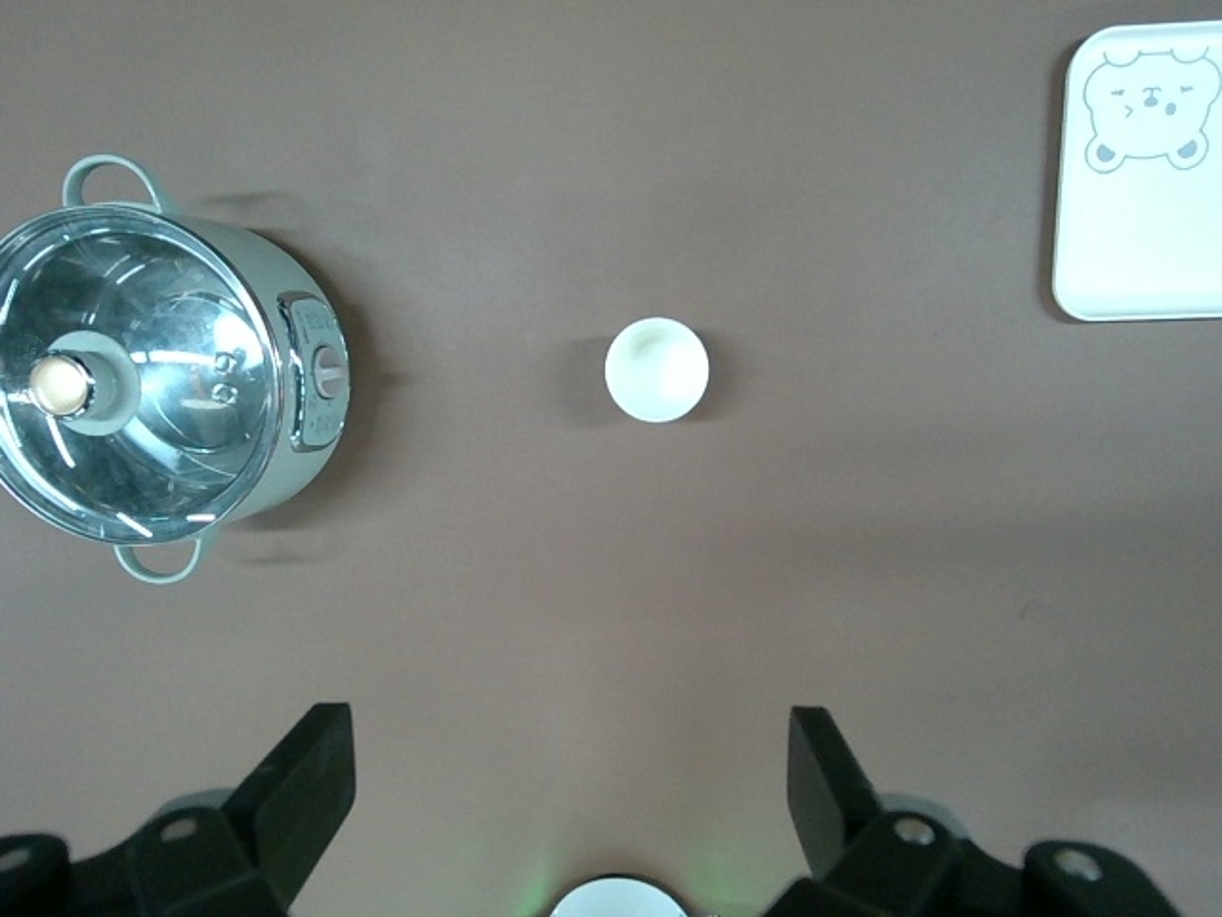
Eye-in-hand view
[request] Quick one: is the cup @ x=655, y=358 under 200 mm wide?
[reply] yes
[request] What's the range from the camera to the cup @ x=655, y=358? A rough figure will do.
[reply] 56 cm
